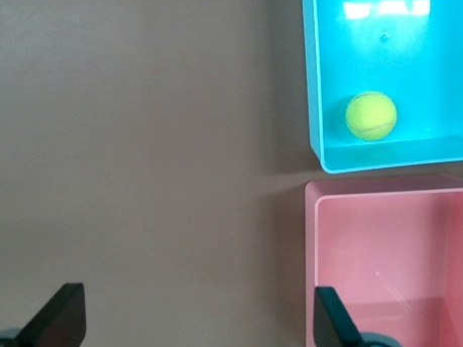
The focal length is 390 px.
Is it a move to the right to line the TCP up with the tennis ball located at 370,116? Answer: Yes.
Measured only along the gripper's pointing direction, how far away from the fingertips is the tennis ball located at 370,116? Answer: 35.2 centimetres.
